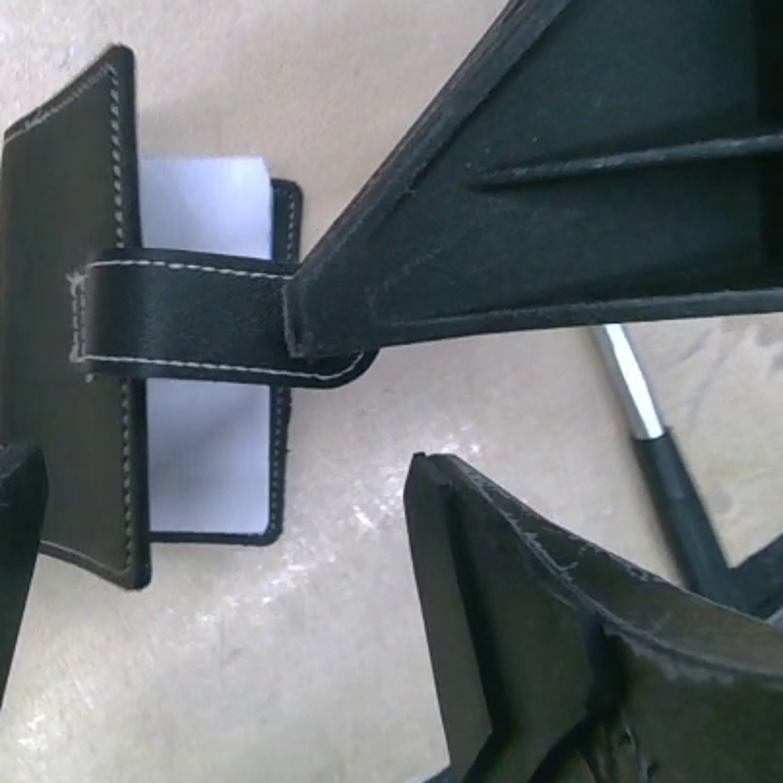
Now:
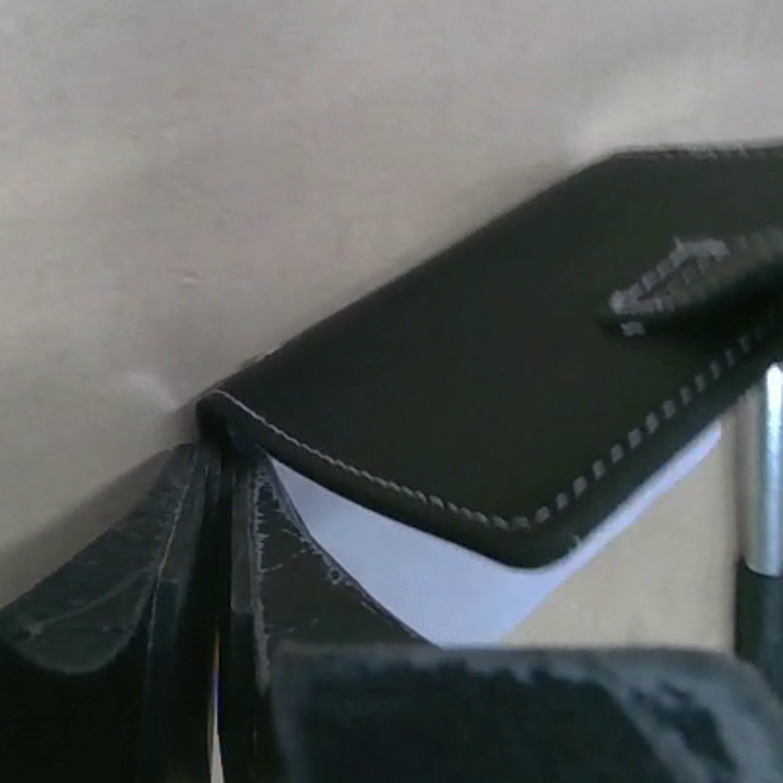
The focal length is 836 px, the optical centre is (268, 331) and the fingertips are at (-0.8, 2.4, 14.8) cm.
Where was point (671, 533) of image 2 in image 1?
[546, 416]
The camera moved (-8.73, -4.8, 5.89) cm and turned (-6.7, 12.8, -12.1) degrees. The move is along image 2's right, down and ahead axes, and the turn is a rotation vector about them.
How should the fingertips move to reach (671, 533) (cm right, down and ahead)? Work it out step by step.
Match in image 1: (546, 416)
Lens distortion: small
With the camera's turn undone = (546, 416) rotated by (6.7, -12.8, 12.1) degrees = (337, 351)
Parallax in x = 337 − 671 = -334 px
Pixels from centre = 337 − 268 = 69 px
Depth = (focal length × move right − pixels from centre × move ahead) ÷ parallax = (836 × (-8.73) − 69 × 5.89) ÷ (-334) = (-7298.28 − 406.41) ÷ (-334) = -7704.69 ÷ (-334) = 23.1 cm
Right of the camera = (x − centre x) × depth ÷ focal length = (671 − 268) × 23.1 ÷ 836 = 11.1 cm
Down from the camera = (y − centre y) × depth ÷ focal length = (533 − 331) × 23.1 ÷ 836 = 5.6 cm
From the fingertips = (right, down, depth) − fingertips = (11.1, 5.6, 23.1) − (-0.8, 2.4, 14.8) = (11.9, 3.2, 8.3) cm
Between the fingers? no
